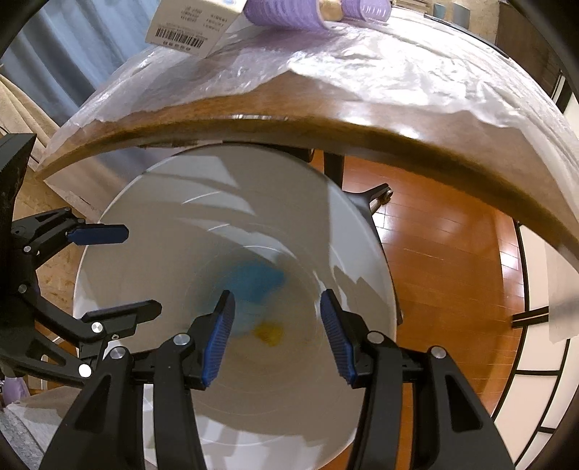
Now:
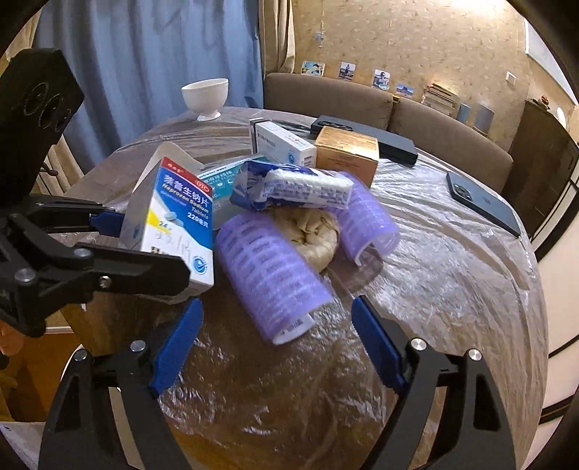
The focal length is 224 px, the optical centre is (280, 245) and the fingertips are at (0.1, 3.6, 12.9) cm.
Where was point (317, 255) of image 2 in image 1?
[329, 2]
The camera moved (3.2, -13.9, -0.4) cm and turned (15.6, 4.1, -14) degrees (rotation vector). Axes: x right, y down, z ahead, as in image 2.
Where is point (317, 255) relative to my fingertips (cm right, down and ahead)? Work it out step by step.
In image 1: (329, 2)
Lens distortion: too large to triangulate
Estimated depth ~ 13.7 cm
Right of the camera = (x - centre x) * depth / focal length = (317 - 280) * 13.7 / 224 = 2.3 cm
Down from the camera = (y - centre y) * depth / focal length = (255 - 245) * 13.7 / 224 = 0.6 cm
Offset = (right, down, depth) - fingertips = (2.3, 0.6, 13.7) - (0.1, 3.6, 12.9) = (2.2, -3.0, 0.8) cm
Between the fingers? no
